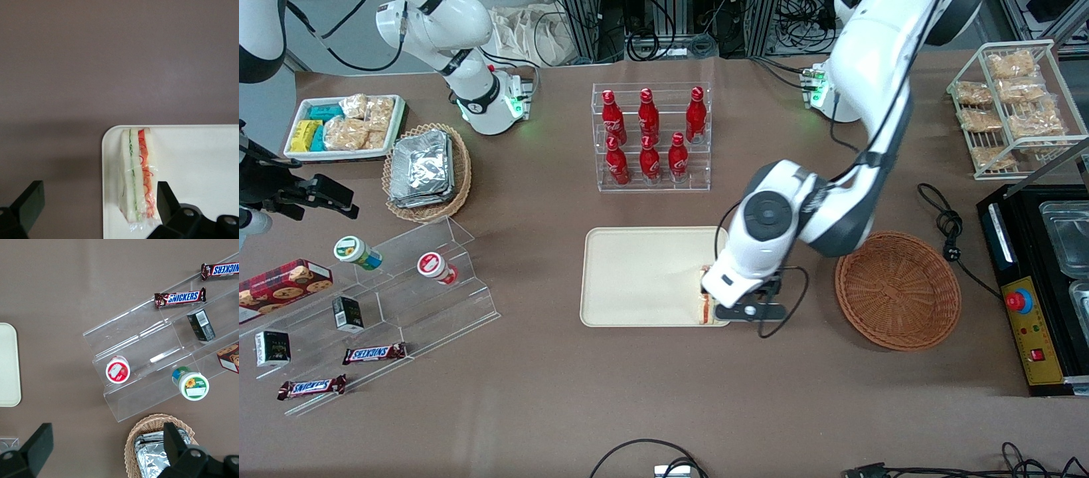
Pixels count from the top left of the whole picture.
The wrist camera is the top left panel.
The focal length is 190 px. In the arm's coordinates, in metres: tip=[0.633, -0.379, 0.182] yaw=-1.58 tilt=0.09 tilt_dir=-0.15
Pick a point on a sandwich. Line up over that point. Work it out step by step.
Sandwich: pixel (138, 173)
Spot straight below the gripper: (107, 144)
Offset right in the image ≈ 0.046 m
Offset up in the image ≈ -0.034 m
Image right, in the arm's axes = (cos(yaw), sin(yaw)) = (cos(-1.58), sin(-1.58)) = (-0.009, -1.000)
Image up, in the arm's axes = (-sin(yaw), cos(yaw)) = (1.000, -0.009)
Move = offset right * image right + offset up * image up = 0.046 * (-0.009, -1.000) + (-0.034) * (1.000, -0.009) = (-0.034, -0.046) m
Goal = tip + move = (0.633, -0.379) + (-0.034, -0.046) = (0.599, -0.425) m
Distance to move = sqrt((-0.034)^2 + (-0.046)^2) = 0.057 m
Lined up before moving (within 0.02 m)? 0.057 >= 0.02, so no
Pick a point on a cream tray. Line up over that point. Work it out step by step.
Cream tray: pixel (214, 168)
Spot straight below the gripper: (107, 144)
Offset right in the image ≈ 0.196 m
Offset up in the image ≈ -0.050 m
Image right, in the arm's axes = (cos(yaw), sin(yaw)) = (cos(-1.58), sin(-1.58)) = (-0.009, -1.000)
Image up, in the arm's axes = (-sin(yaw), cos(yaw)) = (1.000, -0.009)
Move = offset right * image right + offset up * image up = 0.196 * (-0.009, -1.000) + (-0.050) * (1.000, -0.009) = (-0.052, -0.196) m
Goal = tip + move = (0.633, -0.379) + (-0.052, -0.196) = (0.581, -0.575) m
Distance to move = sqrt((-0.052)^2 + (-0.196)^2) = 0.203 m
Lined up before moving (within 0.02 m)? 0.203 >= 0.02, so no
